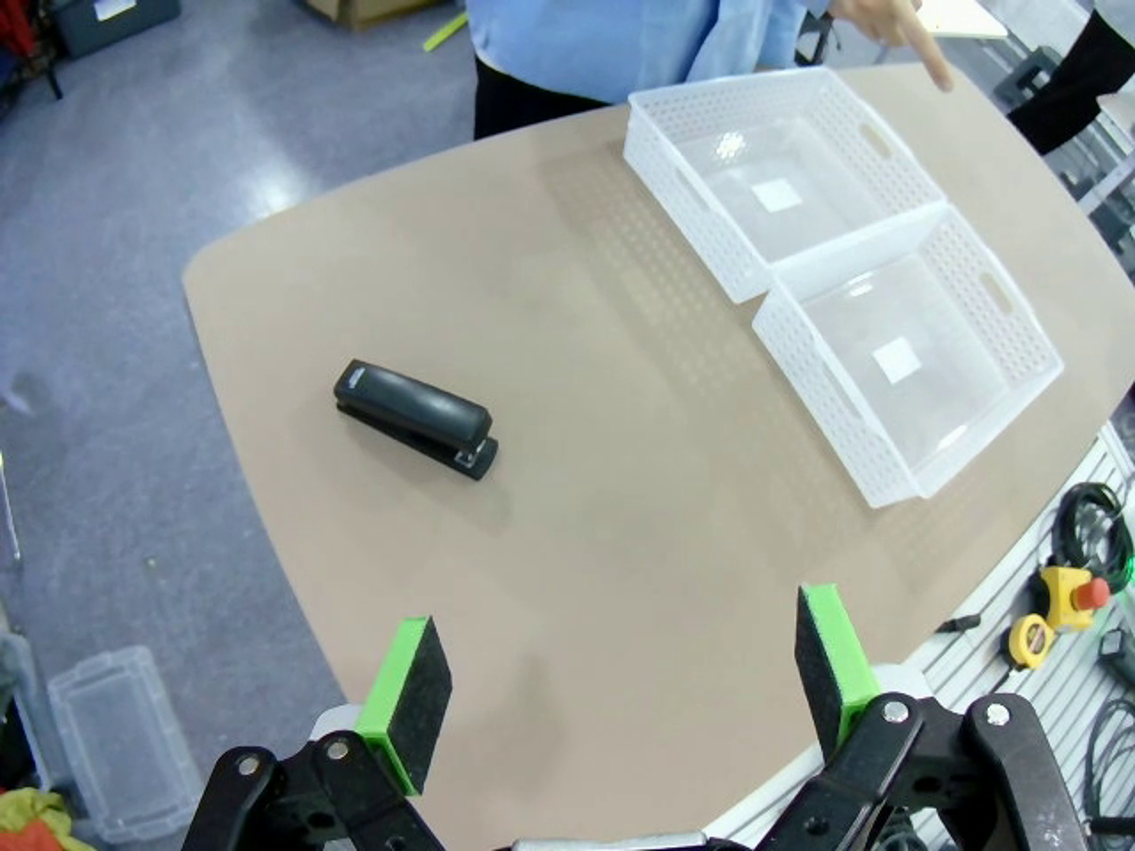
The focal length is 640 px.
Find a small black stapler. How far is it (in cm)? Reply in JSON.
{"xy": [415, 419], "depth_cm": 40.6}
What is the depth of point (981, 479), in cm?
53.7
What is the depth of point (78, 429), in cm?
128.1
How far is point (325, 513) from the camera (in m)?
0.43
